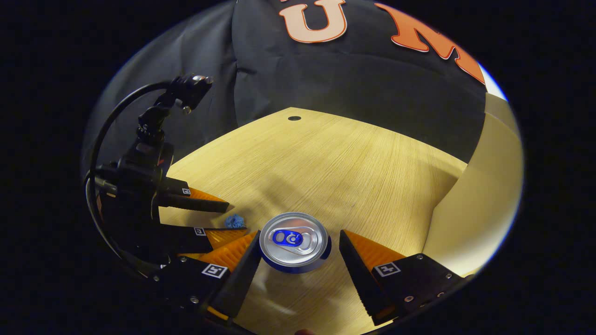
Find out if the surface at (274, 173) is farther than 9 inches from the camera Yep.
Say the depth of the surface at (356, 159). Around 12 inches.
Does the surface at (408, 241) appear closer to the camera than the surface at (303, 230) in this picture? Nope.
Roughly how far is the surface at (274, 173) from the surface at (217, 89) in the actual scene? Around 20 inches.
